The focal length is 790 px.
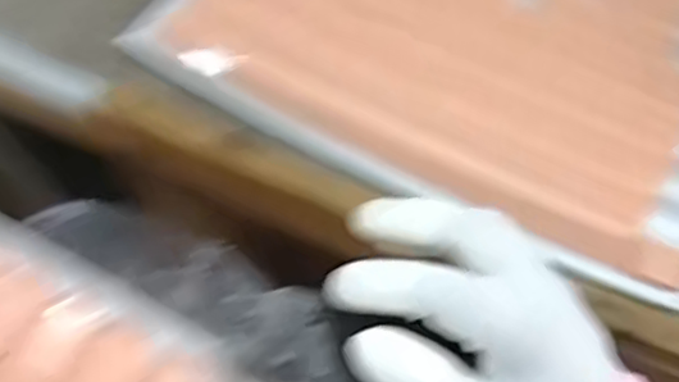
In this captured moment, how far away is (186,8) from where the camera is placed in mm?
547

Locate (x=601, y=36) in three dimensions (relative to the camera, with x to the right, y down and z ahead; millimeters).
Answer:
(181, -106, 517)

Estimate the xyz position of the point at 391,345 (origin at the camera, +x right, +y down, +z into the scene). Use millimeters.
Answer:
(21, 57, 307)

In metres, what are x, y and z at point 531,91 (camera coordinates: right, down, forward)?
(0.125, -0.064, 0.497)

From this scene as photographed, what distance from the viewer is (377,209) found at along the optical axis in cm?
33.5

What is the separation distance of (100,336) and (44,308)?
31mm

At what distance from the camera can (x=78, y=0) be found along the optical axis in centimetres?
60.0

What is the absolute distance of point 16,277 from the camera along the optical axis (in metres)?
0.411

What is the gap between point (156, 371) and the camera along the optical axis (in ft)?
1.260

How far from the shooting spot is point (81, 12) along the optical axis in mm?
593

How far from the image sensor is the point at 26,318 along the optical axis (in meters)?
0.399

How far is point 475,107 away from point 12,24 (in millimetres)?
318

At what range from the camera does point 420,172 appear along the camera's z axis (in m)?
0.481

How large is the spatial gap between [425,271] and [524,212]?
171 millimetres

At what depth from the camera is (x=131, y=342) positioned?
1.283 feet
